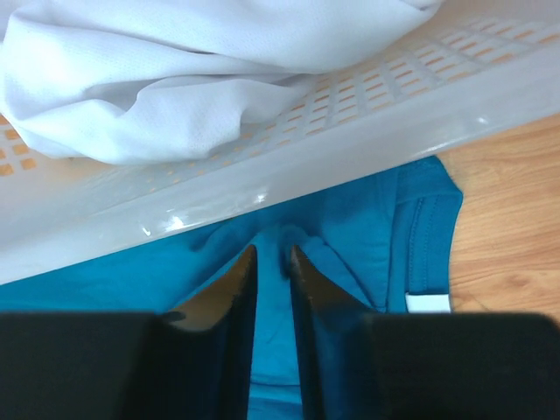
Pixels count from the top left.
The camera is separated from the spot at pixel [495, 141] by 6.7 inches.
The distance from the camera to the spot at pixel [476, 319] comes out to 1.3 inches.
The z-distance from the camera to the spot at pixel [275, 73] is 5.2 inches.
